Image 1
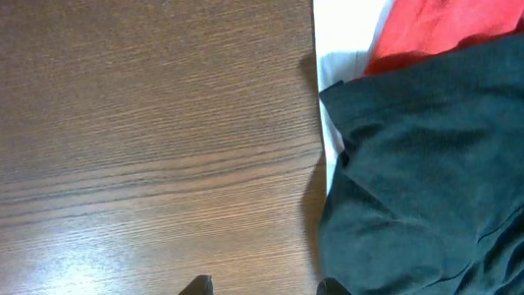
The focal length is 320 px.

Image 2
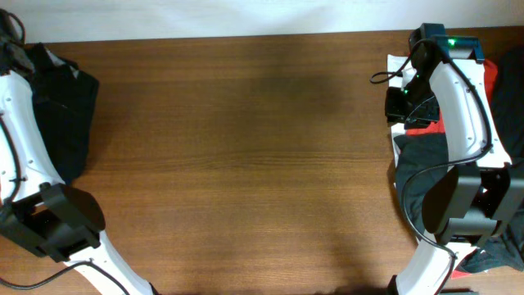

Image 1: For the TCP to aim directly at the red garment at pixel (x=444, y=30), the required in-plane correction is one hundred six millimetres to the right and seventy-one millimetres up.
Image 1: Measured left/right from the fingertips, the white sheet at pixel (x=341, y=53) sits forty-eight millimetres to the right.
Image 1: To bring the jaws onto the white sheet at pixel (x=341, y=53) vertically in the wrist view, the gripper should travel fifty-eight millimetres up.
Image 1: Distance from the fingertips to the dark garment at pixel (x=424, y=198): one hundred fifty-two millimetres.
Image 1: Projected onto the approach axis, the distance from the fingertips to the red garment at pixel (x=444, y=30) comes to one hundred thirty-four millimetres.
